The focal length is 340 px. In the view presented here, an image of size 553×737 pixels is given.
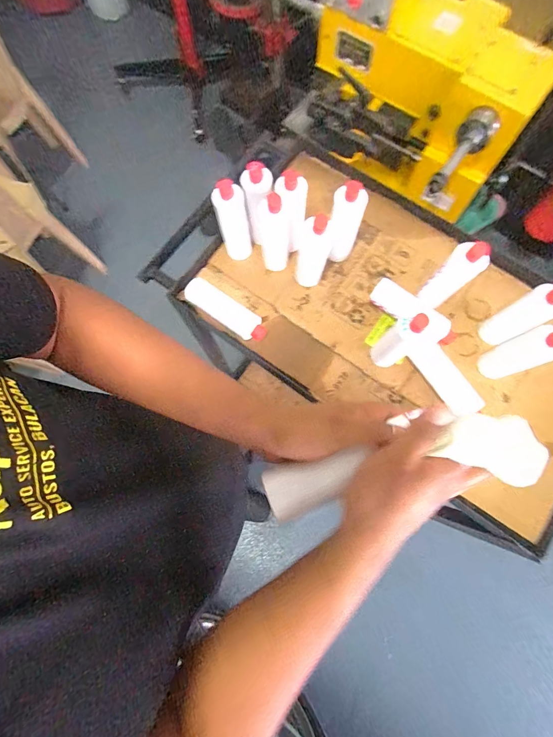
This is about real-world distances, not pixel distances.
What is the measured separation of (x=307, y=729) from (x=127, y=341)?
1233 mm

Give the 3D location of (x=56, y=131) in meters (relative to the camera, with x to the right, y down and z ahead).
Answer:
(-1.068, -1.136, 1.678)

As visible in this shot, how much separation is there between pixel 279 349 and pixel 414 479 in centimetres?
44.9

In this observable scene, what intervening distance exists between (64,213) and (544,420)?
218.6 centimetres

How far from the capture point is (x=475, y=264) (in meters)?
0.54

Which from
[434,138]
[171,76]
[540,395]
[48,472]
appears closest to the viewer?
[48,472]

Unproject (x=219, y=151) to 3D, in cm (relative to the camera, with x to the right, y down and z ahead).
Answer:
(-32.1, -119.6, 193.8)

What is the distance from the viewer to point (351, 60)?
1021mm

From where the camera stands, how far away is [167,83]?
1.88 m

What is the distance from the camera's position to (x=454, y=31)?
941 mm

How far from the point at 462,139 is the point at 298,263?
0.63m

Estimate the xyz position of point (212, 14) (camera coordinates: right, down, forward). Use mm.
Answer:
(-298, -1618, 1638)

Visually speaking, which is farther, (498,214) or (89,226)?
(89,226)

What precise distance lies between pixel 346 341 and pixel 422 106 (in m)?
0.85

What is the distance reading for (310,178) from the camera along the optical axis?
2.423 feet

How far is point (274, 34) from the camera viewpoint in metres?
1.58

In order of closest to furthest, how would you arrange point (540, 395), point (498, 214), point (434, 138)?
point (540, 395) → point (434, 138) → point (498, 214)

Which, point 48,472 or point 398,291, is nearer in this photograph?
point 48,472

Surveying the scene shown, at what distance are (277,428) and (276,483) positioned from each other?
5.2cm

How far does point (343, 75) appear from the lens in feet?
3.42

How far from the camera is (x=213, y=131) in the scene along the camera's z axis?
1926mm

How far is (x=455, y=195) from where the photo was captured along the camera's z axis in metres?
1.08
